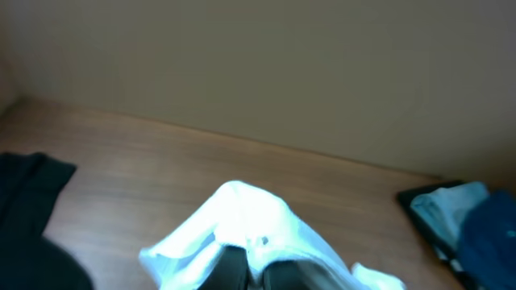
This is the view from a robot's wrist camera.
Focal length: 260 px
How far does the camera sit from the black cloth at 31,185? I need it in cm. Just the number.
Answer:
57.7
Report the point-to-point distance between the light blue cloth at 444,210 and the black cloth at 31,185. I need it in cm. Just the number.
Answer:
99.1
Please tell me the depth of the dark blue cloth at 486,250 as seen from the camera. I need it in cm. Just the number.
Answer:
58.9
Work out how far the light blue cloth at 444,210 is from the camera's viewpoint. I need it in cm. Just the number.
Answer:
66.4
